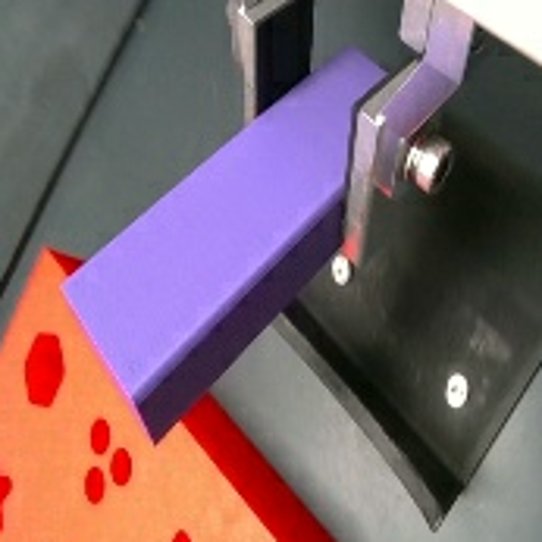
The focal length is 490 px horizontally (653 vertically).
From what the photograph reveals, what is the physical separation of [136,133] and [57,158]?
0.070 metres

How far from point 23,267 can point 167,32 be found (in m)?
0.183

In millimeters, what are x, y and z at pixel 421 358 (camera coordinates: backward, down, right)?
(-243, 33, 76)

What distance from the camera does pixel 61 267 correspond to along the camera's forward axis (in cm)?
30.8

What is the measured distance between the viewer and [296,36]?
16.1 centimetres

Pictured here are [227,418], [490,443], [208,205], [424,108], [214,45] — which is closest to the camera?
[424,108]

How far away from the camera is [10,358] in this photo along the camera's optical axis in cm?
31.8

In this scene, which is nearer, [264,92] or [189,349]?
[189,349]

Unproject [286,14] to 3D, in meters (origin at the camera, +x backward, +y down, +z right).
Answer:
(-0.154, -0.060, 0.005)

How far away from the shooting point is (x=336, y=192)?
149 millimetres

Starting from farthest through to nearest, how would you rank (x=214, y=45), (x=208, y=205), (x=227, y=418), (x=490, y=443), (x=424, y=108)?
(x=214, y=45) → (x=227, y=418) → (x=490, y=443) → (x=208, y=205) → (x=424, y=108)

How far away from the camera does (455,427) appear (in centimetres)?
23.2

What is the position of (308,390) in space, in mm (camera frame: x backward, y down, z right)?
(-276, 50, 21)

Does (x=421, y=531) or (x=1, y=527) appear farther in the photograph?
(x=1, y=527)

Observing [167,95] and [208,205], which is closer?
[208,205]

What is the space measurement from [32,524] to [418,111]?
0.924 ft

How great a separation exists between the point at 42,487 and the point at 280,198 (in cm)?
22.7

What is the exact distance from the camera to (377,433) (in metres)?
0.198

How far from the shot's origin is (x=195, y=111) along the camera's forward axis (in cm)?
34.1

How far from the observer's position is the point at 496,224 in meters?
0.233

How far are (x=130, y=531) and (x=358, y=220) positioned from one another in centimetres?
18.8

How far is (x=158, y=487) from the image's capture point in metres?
0.253

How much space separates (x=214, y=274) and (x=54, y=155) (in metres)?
0.299
